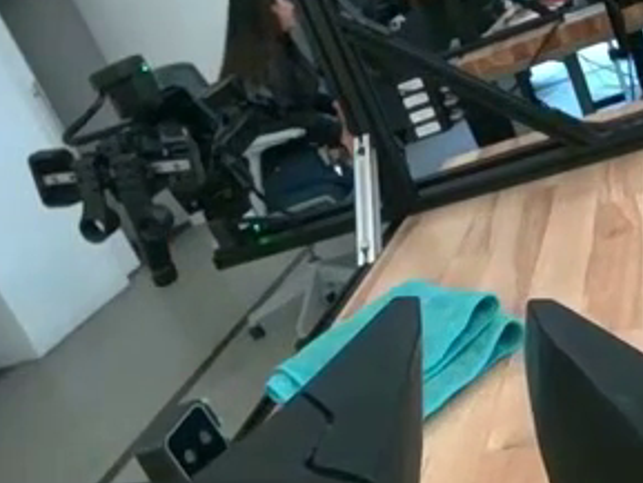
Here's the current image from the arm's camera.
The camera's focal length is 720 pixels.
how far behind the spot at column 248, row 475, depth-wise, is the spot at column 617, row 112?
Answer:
72 cm.
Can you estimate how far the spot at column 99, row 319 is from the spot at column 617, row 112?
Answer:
374 cm.
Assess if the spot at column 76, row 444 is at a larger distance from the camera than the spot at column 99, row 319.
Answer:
No.
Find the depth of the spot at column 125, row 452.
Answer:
258 cm.
